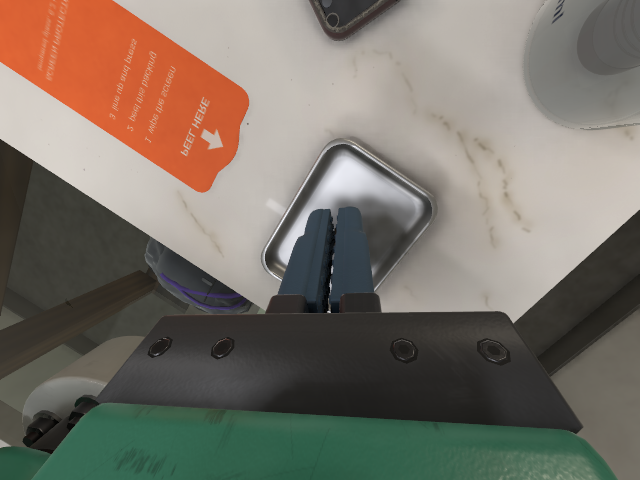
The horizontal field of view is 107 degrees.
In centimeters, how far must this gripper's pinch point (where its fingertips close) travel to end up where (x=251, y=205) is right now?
6.1

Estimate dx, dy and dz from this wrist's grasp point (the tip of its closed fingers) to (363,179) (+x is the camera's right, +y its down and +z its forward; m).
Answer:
(0.016, -0.026, 0.014)

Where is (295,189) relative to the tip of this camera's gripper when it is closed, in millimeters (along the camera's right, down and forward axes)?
(-23, -22, 24)

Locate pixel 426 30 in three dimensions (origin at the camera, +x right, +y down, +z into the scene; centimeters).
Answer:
(5.2, -10.2, 11.6)

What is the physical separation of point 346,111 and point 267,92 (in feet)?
0.149

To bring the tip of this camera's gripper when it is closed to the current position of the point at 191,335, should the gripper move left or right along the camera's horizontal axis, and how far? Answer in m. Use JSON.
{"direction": "left", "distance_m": 0.036}

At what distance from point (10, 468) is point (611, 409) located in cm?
129.4

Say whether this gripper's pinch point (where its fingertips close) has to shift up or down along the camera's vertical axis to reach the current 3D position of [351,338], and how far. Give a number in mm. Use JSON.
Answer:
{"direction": "down", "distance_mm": 27}

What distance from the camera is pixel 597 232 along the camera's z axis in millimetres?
128

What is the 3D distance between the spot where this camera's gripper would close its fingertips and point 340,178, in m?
0.031

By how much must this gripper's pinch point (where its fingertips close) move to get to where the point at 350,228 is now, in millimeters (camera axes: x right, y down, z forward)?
(4, 4, -25)

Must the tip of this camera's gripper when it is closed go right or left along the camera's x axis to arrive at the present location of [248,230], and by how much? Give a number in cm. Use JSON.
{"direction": "left", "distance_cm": 5.5}

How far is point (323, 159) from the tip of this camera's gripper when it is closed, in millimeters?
36

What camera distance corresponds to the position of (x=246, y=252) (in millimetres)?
160

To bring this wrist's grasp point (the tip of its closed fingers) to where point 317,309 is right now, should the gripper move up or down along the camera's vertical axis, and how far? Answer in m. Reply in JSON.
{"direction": "down", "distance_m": 0.028}

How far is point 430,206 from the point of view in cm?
12.5

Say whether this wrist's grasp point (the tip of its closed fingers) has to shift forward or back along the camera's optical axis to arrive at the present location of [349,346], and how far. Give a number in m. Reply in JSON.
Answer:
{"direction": "back", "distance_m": 0.076}

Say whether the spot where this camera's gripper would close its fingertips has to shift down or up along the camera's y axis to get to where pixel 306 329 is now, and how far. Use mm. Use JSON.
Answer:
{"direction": "down", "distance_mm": 27}

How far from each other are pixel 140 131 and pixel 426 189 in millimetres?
177

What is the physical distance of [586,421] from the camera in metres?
0.770
